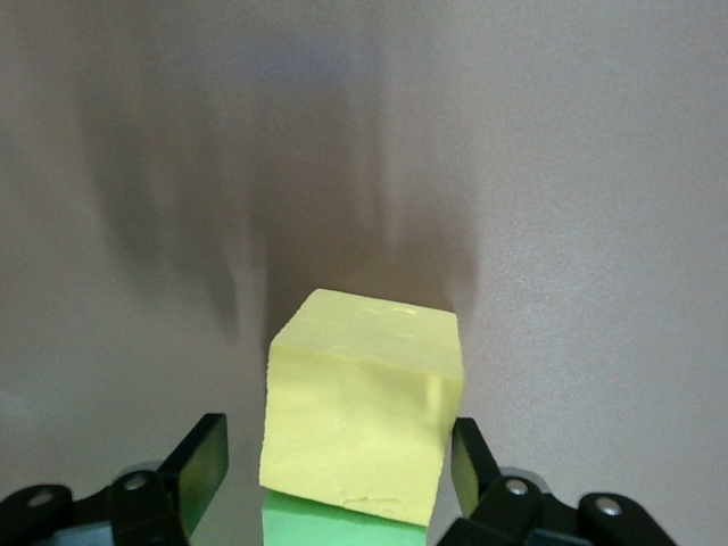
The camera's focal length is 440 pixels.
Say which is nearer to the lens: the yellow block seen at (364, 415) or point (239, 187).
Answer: the yellow block seen at (364, 415)
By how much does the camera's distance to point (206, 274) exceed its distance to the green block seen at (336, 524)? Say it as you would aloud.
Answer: five centimetres
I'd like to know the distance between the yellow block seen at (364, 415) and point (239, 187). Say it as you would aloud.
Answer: eleven centimetres
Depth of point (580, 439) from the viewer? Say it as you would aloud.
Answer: twenty centimetres
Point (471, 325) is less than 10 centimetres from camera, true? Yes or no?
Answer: no
